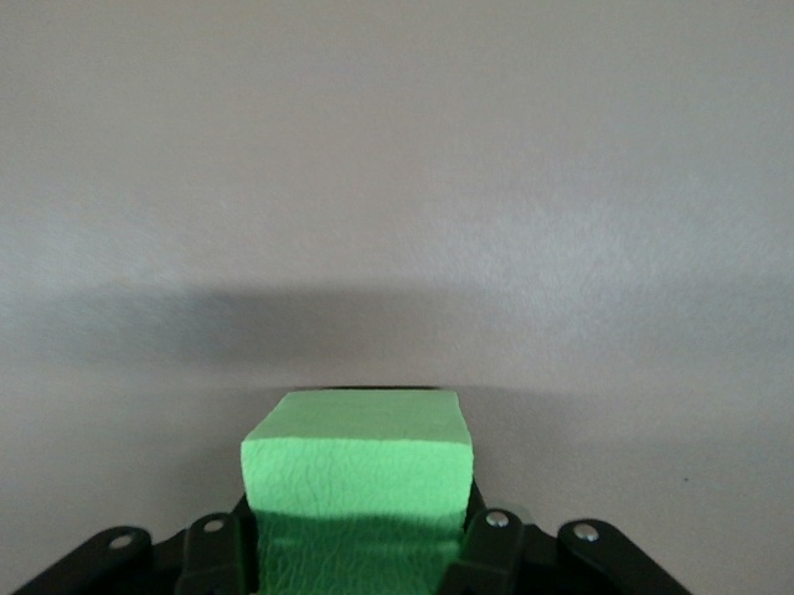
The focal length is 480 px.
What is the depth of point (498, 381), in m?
0.187
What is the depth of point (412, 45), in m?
0.186
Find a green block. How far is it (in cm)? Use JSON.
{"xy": [356, 476], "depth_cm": 12.3}
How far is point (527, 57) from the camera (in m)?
0.184
